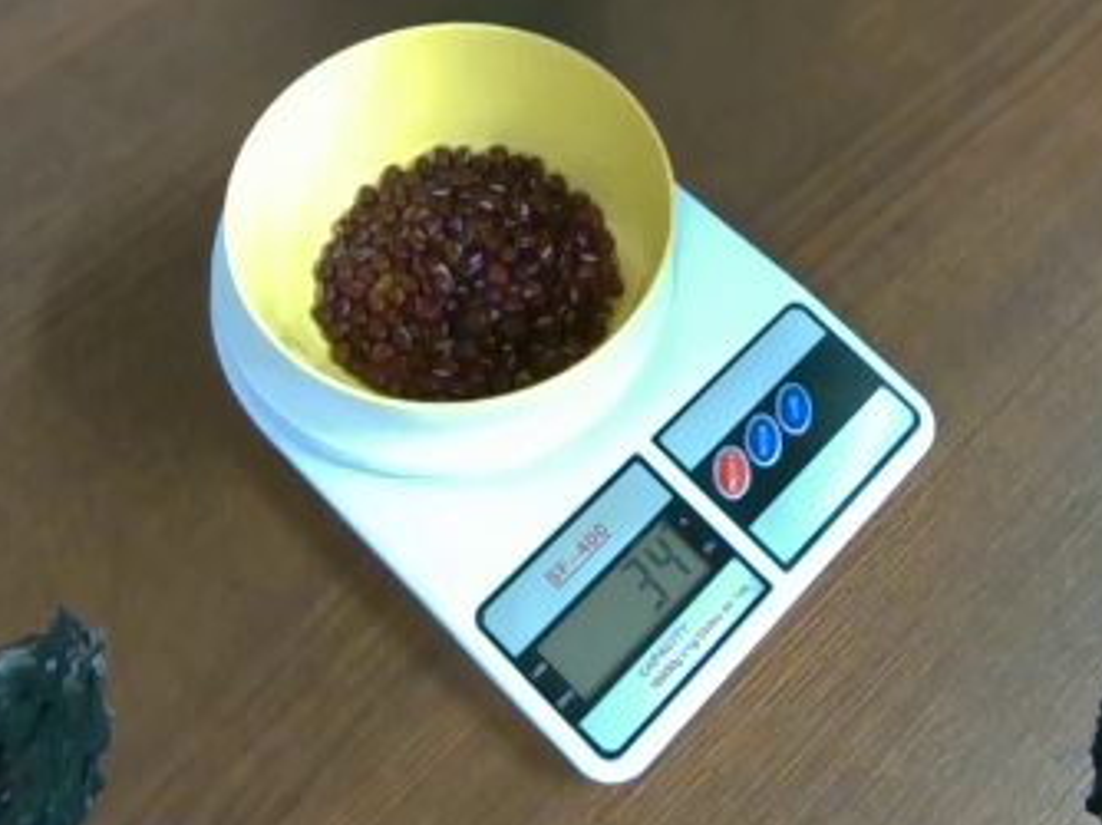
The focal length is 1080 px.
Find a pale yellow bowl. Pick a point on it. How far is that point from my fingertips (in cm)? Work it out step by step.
Where the fingertips would meet: at (607, 704), depth ~ 9.5 cm
Pale yellow bowl: at (443, 226), depth ~ 32.1 cm
Forward = object depth - fingertip depth = 32.1 - 9.5 = 22.6 cm
Right of the fingertips ~ -5.1 cm
Down from the fingertips ~ -6.3 cm
Straight-line distance = sqrt(forward**2 + right**2 + down**2) = sqrt(22.6**2 + (-5.1)**2 + (-6.3)**2) = 24.0 cm
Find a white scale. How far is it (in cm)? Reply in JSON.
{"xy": [697, 539], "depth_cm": 31.4}
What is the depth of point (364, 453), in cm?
30.3
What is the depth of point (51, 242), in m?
0.373
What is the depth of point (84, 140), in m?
0.392
